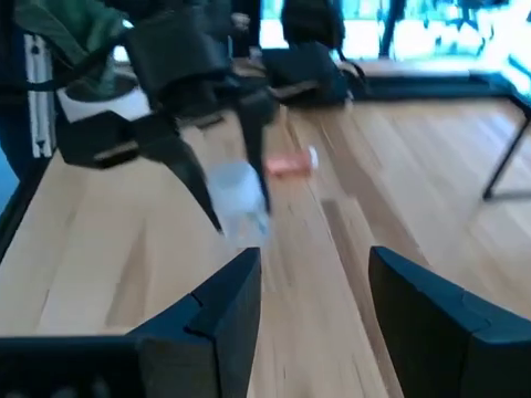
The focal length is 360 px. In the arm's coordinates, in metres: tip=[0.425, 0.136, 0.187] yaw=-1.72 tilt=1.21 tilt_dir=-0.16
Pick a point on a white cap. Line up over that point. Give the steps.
White cap: pixel (231, 177)
Going straight down, the gripper lands: below the image
Gap right in the image ≈ -0.045 m
Gap up in the image ≈ 0.118 m
Image right, in the arm's axes = (cos(yaw), sin(yaw)) = (cos(-1.72), sin(-1.72)) = (-0.149, -0.989)
Image up, in the arm's axes = (-sin(yaw), cos(yaw)) = (0.989, -0.149)
Move = gap right × image right + gap up × image up = -0.045 × (-0.149, -0.989) + 0.118 × (0.989, -0.149) = (0.123, 0.027) m
Target = tip + move = (0.425, 0.136) + (0.123, 0.027) = (0.548, 0.163) m
Length of the move = √(0.123² + 0.027²) = 0.126 m
Lined up already (within 0.02 m)? 0.126 ≥ 0.02, so no
